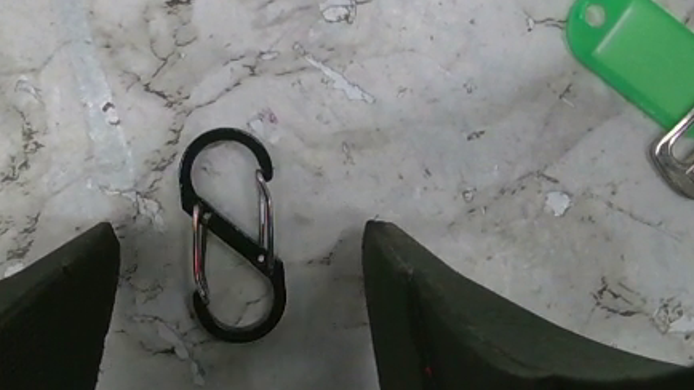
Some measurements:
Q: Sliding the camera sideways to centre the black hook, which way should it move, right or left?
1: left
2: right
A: 1
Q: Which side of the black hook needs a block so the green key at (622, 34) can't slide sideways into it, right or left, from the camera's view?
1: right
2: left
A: 1
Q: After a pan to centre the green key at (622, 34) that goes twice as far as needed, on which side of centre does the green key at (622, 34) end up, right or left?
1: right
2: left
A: 2
